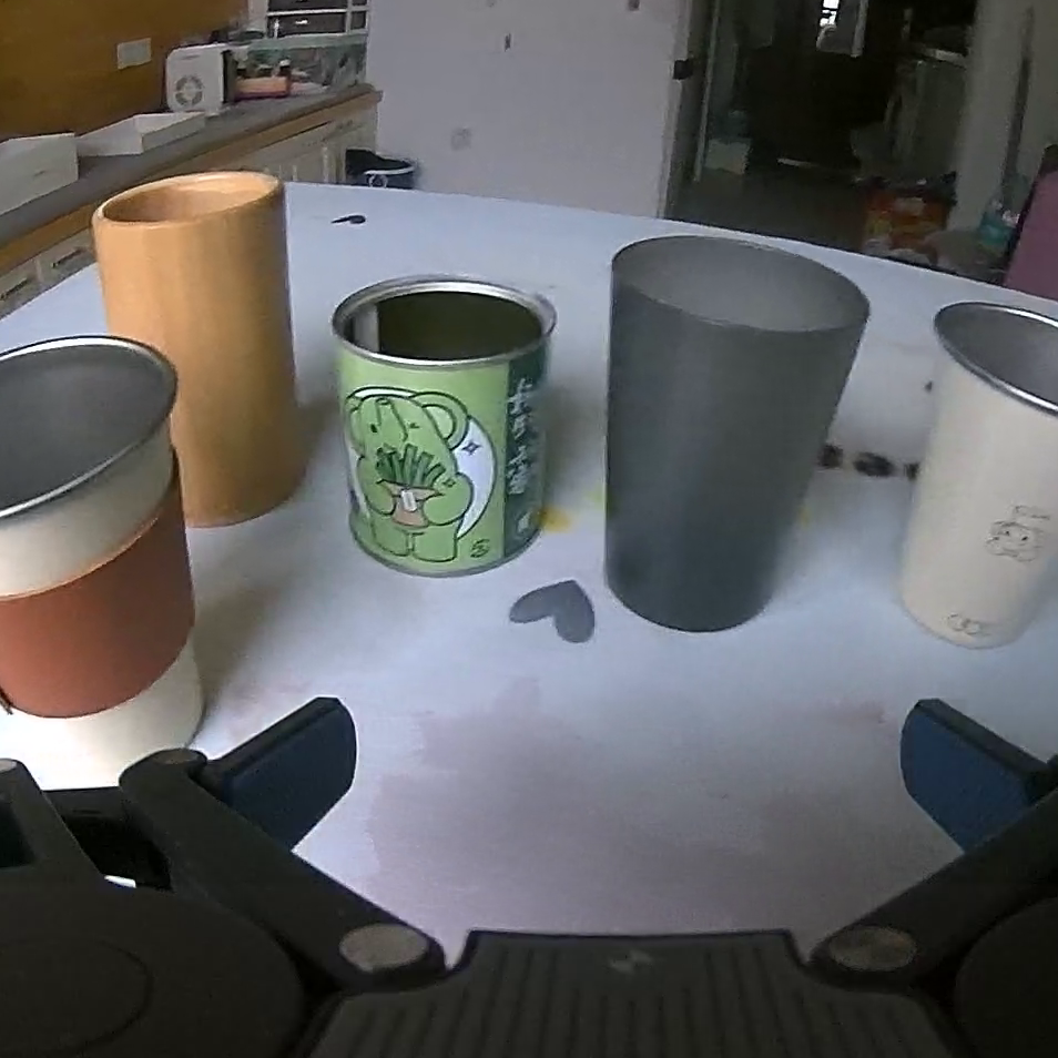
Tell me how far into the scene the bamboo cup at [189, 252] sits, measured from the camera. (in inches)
8.4
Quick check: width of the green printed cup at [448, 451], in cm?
6.1
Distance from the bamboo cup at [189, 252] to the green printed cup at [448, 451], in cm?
10.2
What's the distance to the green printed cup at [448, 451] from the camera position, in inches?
9.4
